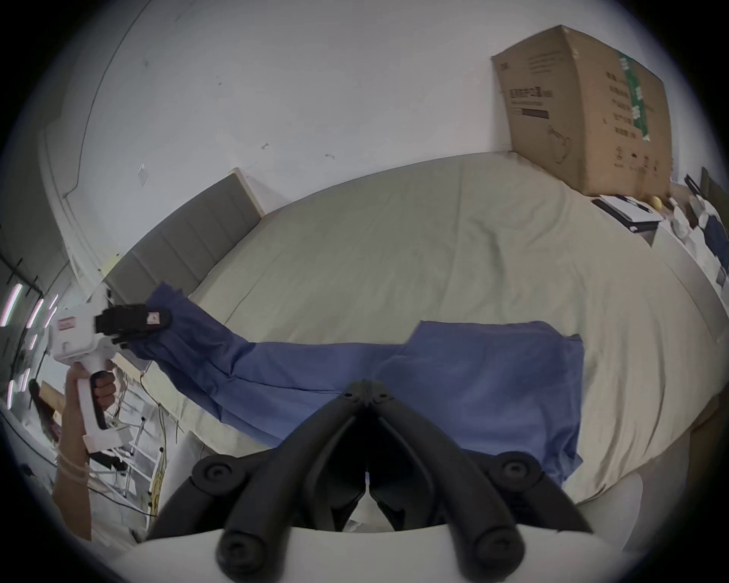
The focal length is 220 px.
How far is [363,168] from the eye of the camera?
100.8cm

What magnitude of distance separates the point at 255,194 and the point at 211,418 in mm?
1336

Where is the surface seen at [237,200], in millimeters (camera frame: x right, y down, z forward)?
(-748, -539, 1067)

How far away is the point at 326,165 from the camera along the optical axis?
102.5 centimetres

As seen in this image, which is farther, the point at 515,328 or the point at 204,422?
the point at 204,422

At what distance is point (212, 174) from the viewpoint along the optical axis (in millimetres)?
1095

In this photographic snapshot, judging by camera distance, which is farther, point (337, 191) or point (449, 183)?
point (337, 191)

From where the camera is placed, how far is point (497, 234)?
34.6cm

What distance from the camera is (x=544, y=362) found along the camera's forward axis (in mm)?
168

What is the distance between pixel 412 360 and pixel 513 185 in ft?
1.912

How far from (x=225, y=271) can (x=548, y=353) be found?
0.972 meters

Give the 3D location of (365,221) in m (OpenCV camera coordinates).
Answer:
(0.003, -0.193, 0.568)

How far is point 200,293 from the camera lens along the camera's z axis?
0.712m

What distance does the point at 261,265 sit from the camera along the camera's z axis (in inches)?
24.57

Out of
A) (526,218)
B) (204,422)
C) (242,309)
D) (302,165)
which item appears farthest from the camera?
(302,165)

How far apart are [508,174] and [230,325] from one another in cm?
91.6

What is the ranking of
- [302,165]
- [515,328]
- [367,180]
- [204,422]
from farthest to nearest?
1. [302,165]
2. [367,180]
3. [204,422]
4. [515,328]

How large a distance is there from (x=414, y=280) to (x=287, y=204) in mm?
1171

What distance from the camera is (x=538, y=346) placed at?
0.183 m

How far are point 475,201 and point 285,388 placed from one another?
55.4 cm

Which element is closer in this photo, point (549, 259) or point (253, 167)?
point (549, 259)

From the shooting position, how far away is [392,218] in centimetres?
52.7

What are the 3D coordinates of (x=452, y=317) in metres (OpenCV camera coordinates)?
(0.115, 0.033, 0.267)
